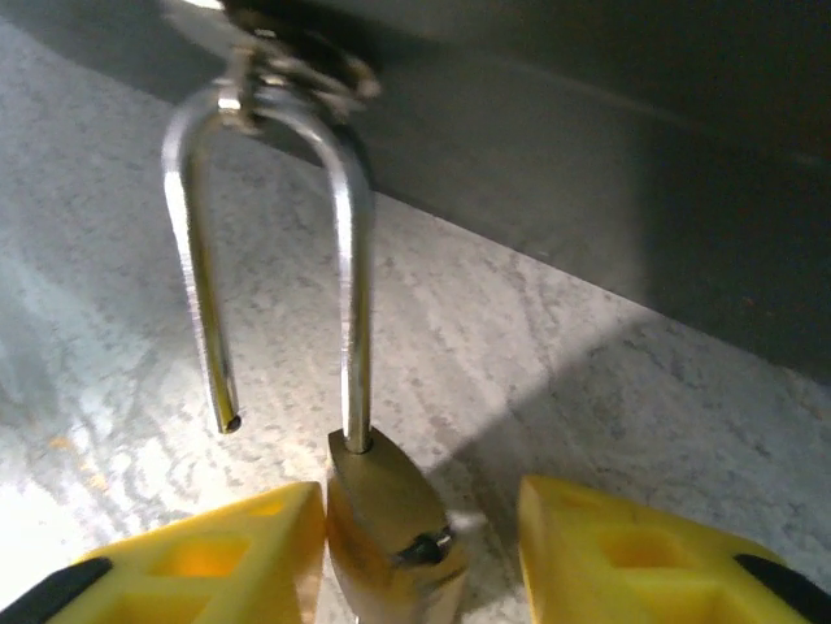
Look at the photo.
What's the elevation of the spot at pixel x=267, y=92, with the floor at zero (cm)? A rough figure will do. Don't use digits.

six centimetres

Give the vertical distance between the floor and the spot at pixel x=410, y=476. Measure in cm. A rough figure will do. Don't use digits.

two centimetres

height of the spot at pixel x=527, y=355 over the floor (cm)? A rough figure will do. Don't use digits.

zero centimetres

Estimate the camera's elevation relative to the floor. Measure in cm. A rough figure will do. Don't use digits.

ten centimetres

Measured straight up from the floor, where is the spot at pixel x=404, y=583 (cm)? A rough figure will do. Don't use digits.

three centimetres

